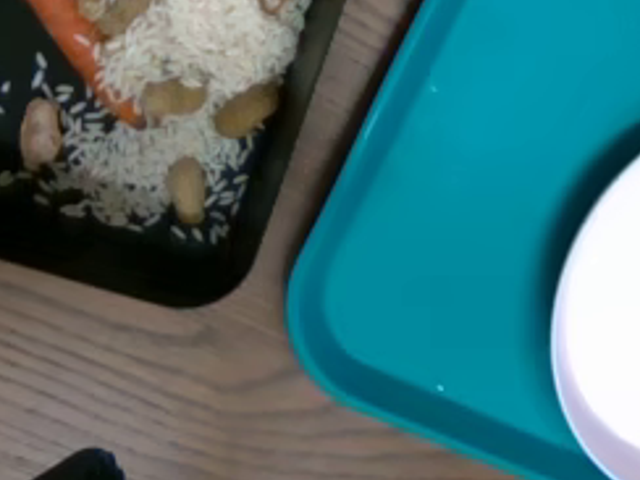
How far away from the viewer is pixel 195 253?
338 millimetres

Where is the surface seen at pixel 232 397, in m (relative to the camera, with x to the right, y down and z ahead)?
(-0.034, 0.064, 0.359)

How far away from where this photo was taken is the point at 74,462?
9.2 cm

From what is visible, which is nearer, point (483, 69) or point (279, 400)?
point (483, 69)

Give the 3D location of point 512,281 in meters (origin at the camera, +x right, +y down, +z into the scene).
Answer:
(0.080, 0.017, 0.348)

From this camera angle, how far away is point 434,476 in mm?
374

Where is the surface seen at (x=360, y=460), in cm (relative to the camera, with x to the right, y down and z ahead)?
(1.8, 9.4, 37.0)

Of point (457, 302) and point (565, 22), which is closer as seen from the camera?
point (565, 22)

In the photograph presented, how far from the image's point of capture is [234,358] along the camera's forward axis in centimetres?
35.4

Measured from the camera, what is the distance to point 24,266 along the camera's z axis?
1.114ft

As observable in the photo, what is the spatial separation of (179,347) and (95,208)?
0.211 ft

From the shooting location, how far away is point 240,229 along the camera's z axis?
0.333 m

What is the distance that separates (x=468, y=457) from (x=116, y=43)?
0.223m

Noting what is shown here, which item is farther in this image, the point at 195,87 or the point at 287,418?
the point at 287,418

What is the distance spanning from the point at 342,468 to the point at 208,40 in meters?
0.186

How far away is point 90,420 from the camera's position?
0.358 meters

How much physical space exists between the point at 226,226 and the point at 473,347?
0.113 meters

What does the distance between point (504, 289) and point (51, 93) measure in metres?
0.190

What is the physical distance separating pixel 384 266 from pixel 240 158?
0.071 m

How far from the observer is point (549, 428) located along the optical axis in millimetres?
368

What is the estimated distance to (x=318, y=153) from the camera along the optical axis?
0.332 meters
